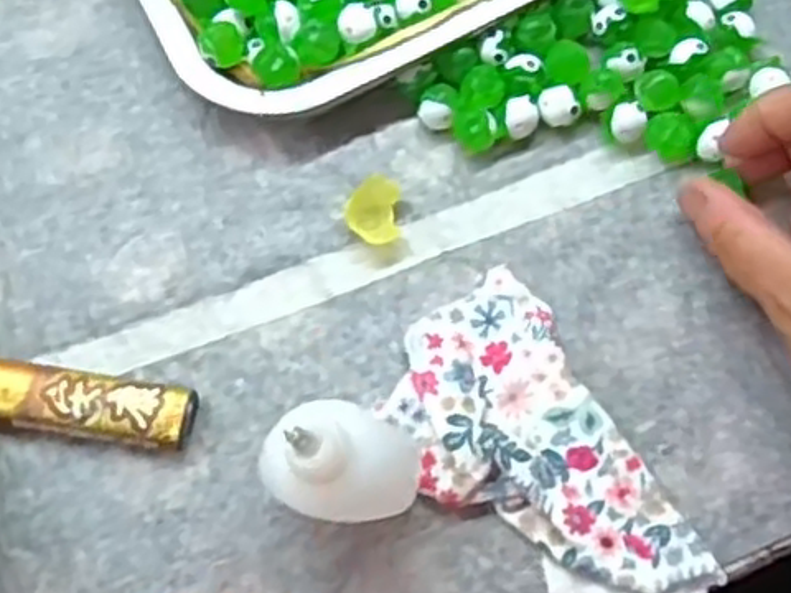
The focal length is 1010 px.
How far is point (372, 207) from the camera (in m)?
0.34
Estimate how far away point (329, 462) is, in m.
0.26
